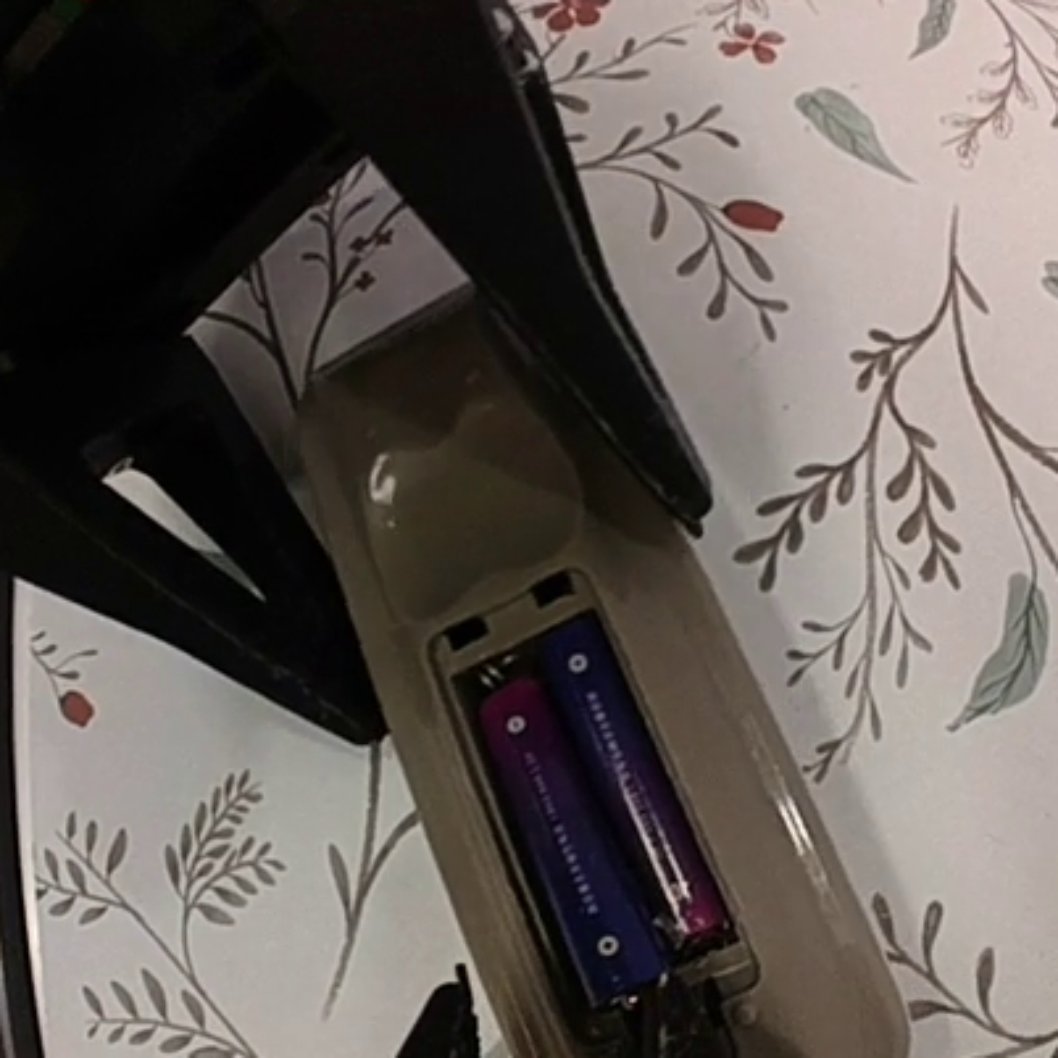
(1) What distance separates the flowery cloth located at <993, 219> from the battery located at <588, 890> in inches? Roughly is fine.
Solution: 6
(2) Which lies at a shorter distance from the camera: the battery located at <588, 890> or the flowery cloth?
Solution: battery
